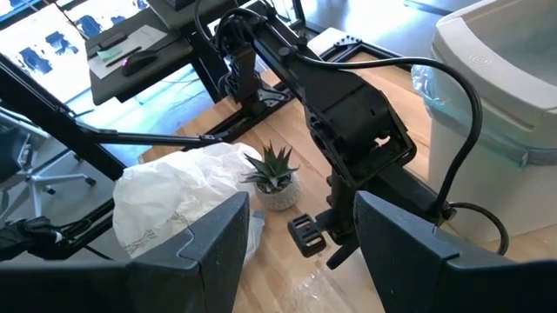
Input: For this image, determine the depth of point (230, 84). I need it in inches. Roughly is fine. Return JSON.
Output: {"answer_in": 25}
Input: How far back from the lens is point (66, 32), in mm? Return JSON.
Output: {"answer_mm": 2717}
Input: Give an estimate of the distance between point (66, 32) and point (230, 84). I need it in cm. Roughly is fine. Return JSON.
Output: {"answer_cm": 303}
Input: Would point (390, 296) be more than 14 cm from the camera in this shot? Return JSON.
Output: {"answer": false}
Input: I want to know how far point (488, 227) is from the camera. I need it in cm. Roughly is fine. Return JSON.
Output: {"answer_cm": 39}
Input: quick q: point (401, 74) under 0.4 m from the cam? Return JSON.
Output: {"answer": false}
